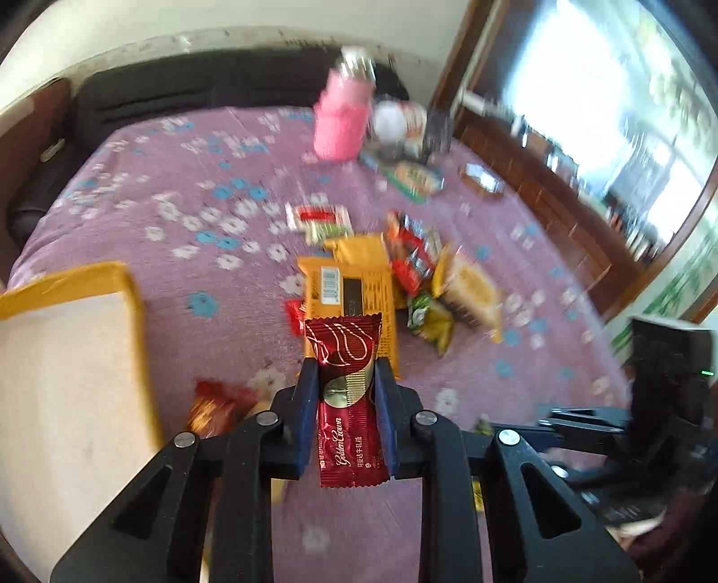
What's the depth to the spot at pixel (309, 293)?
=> Maybe 206 mm.
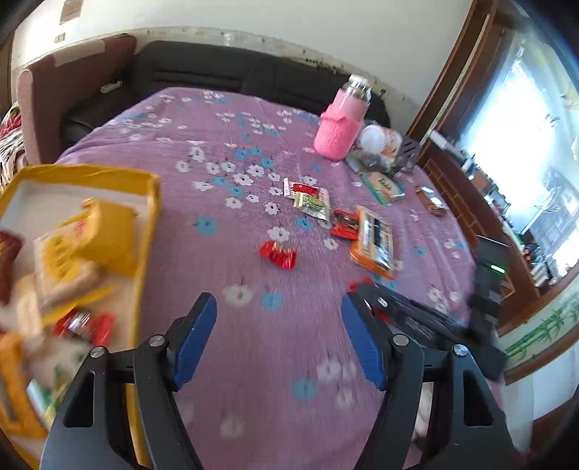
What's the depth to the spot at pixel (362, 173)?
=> Maybe 429 mm.
